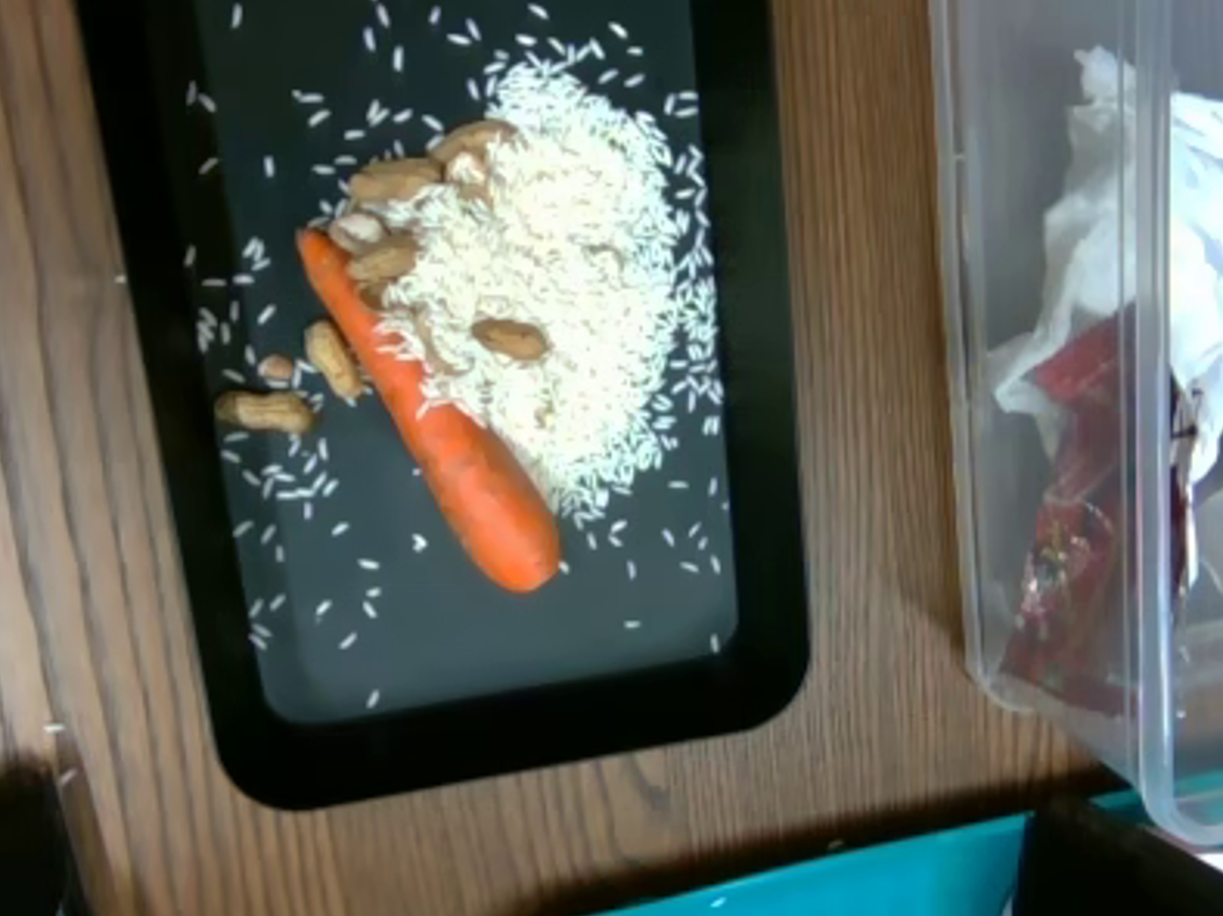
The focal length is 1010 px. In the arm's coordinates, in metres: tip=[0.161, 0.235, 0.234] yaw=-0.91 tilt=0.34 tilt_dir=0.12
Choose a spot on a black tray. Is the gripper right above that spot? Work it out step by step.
Black tray: at (653, 650)
Going straight down, the gripper lands at: (406, 463)
Offset right in the picture ≈ 0.085 m
Offset up in the picture ≈ -0.068 m
Picture right, in the arm's axes = (cos(yaw), sin(yaw)) = (cos(-0.91), sin(-0.91)) = (0.614, -0.790)
Picture up, in the arm's axes = (-sin(yaw), cos(yaw)) = (0.790, 0.614)
Move = offset right × picture right + offset up × picture up = 0.085 × (0.614, -0.790) + (-0.068) × (0.790, 0.614) = (-0.002, -0.109) m
Target = tip + move = (0.161, 0.235) + (-0.002, -0.109) = (0.159, 0.126) m
Length of the move = √((-0.002)² + (-0.109)²) = 0.109 m
Lined up (within 0.02 m)? 0.109 ≥ 0.02, so no
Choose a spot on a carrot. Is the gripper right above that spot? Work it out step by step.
Carrot: at (495, 510)
Going straight down, the gripper lands at: (406, 463)
Offset right in the picture ≈ 0.026 m
Offset up in the picture ≈ -0.012 m
Picture right, in the arm's axes = (cos(yaw), sin(yaw)) = (cos(-0.91), sin(-0.91)) = (0.614, -0.790)
Picture up, in the arm's axes = (-sin(yaw), cos(yaw)) = (0.790, 0.614)
Move = offset right × picture right + offset up × picture up = 0.026 × (0.614, -0.790) + (-0.012) × (0.790, 0.614) = (0.006, -0.028) m
Target = tip + move = (0.161, 0.235) + (0.006, -0.028) = (0.167, 0.207) m
Length of the move = √(0.006² + (-0.028)²) = 0.029 m
Lined up (within 0.02 m)? 0.029 ≥ 0.02, so no
